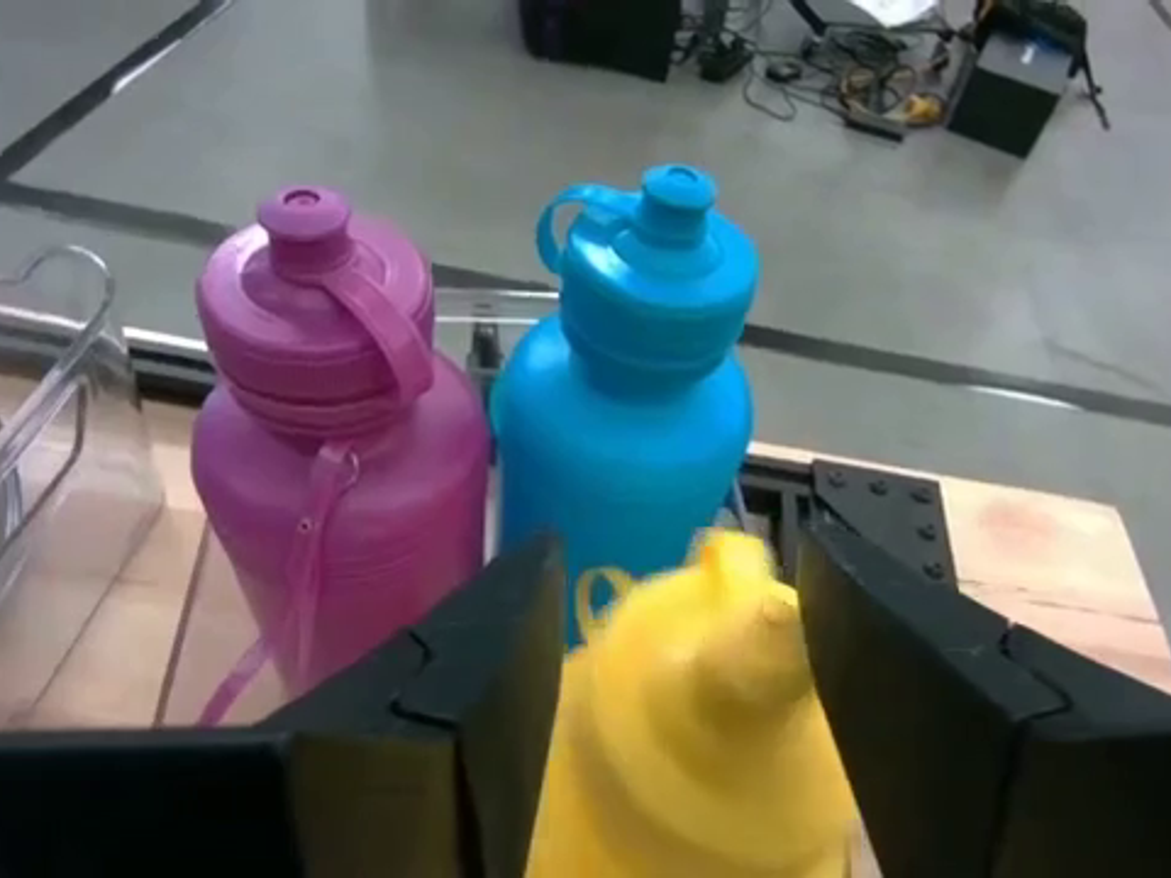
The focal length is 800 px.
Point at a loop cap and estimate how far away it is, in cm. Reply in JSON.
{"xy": [664, 281], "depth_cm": 18.0}
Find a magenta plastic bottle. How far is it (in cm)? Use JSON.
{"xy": [323, 464], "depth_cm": 17.5}
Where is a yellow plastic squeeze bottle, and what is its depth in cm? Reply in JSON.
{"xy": [698, 696], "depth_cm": 10.6}
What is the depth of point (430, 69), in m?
2.339
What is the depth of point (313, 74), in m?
2.227
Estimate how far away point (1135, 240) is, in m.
2.327
